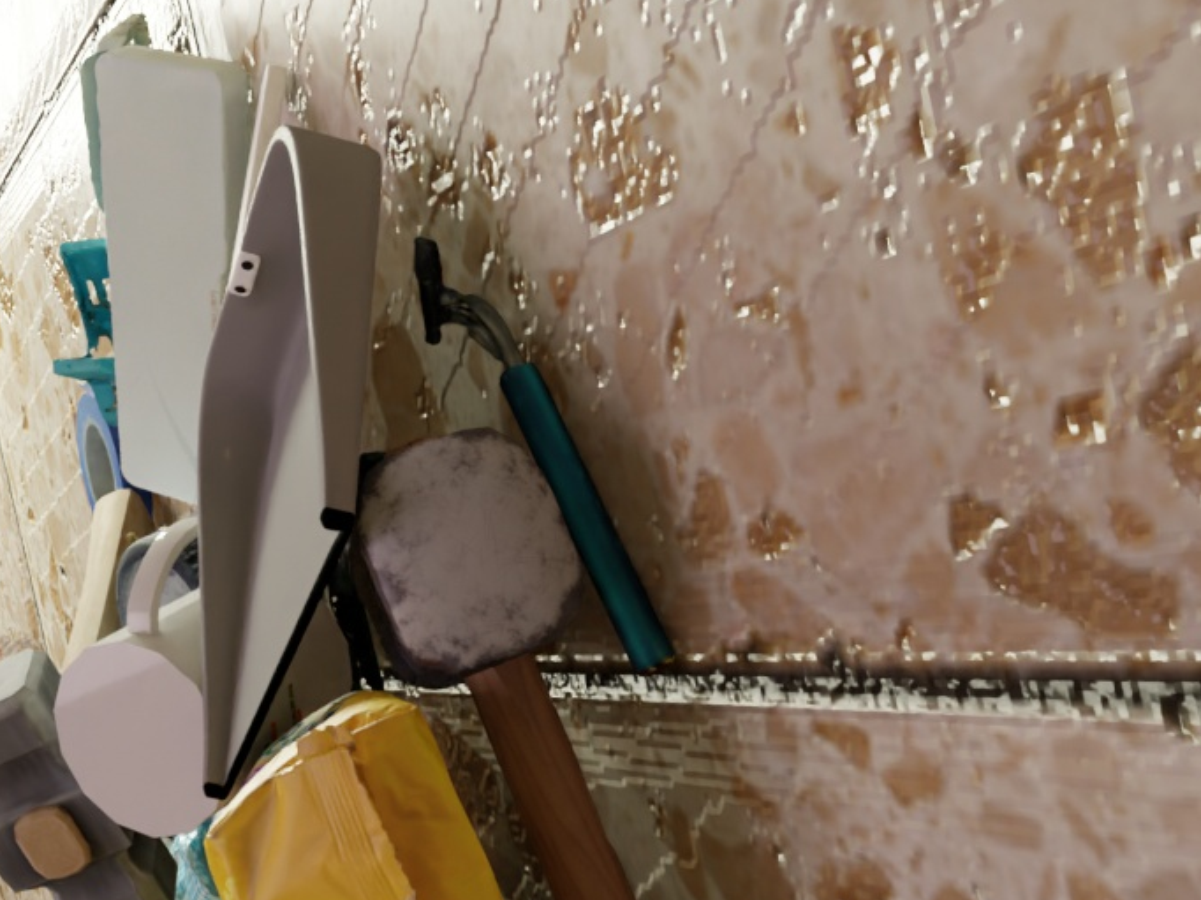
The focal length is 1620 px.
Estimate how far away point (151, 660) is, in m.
0.568
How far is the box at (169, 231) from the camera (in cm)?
71.7
